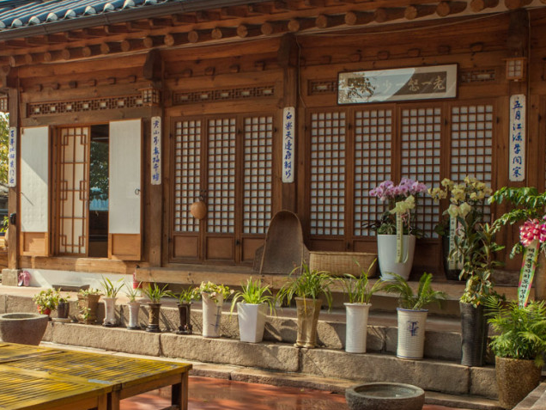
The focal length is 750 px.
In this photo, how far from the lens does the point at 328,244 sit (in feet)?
29.0

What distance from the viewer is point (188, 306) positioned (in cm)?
773

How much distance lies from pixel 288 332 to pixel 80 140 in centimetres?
493

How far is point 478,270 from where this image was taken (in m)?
6.99

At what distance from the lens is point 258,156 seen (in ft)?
30.6

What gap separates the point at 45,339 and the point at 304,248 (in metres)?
3.14

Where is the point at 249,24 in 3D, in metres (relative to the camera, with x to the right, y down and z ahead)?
(-0.29, -2.06, 8.81)

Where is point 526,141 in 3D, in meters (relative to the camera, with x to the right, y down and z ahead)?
(2.54, -0.62, 7.97)

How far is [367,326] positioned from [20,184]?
20.3ft

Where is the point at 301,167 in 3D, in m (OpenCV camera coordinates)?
(0.32, -0.44, 8.96)

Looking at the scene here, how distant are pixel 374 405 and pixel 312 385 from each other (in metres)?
1.43

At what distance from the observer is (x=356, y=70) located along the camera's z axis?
8.79m

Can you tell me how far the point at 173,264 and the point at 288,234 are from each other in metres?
1.72

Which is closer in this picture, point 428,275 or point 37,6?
point 428,275

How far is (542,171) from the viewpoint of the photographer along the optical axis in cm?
798

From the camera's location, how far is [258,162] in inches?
367

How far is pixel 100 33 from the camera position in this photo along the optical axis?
9.34 meters

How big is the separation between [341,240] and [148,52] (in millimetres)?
3489

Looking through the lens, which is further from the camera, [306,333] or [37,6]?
[37,6]

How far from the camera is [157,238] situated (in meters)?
9.76

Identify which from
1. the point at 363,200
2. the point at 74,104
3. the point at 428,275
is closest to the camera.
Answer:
the point at 428,275

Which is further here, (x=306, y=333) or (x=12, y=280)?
(x=12, y=280)

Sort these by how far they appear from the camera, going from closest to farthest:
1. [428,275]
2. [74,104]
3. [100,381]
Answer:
[100,381], [428,275], [74,104]
